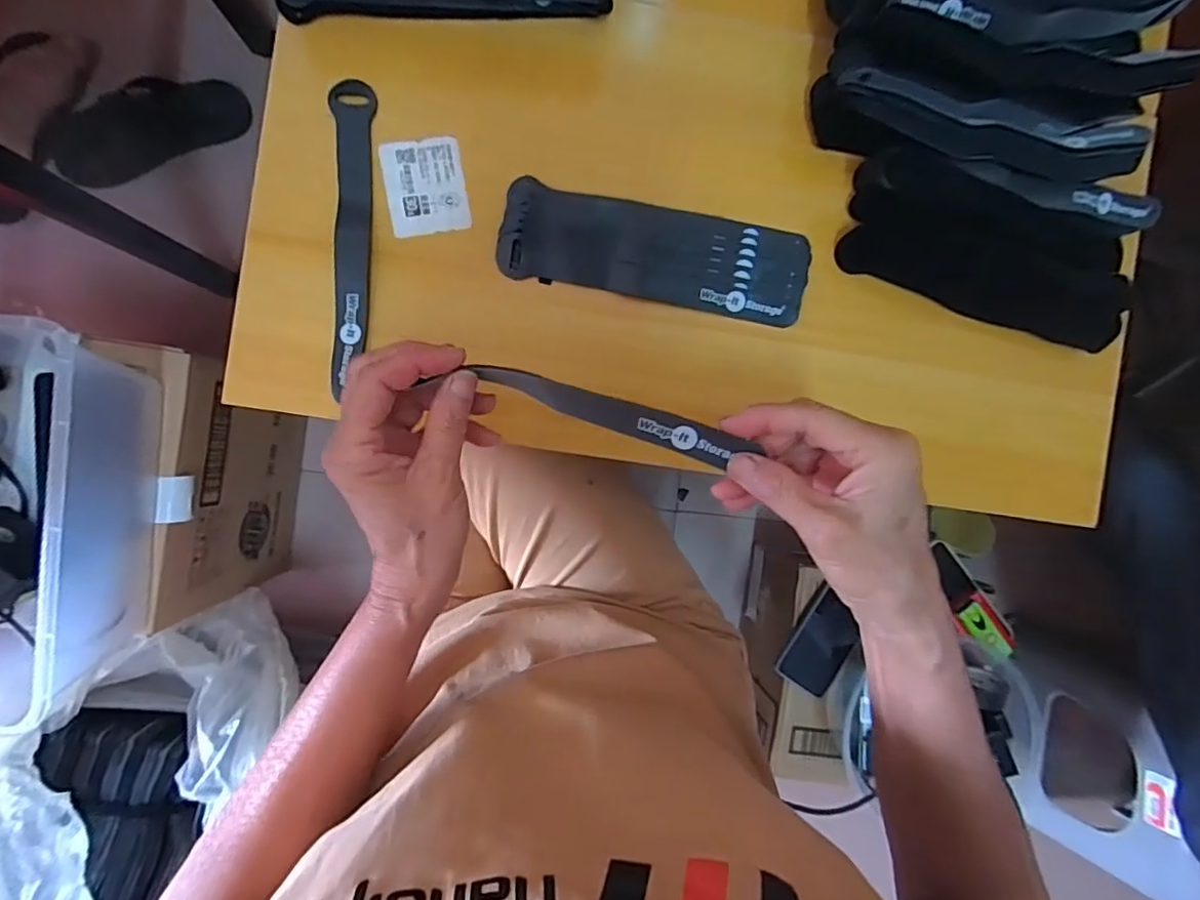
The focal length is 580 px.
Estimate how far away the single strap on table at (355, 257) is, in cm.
35.3
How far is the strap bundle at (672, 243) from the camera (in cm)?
37.3
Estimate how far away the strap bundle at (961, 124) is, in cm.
36.6
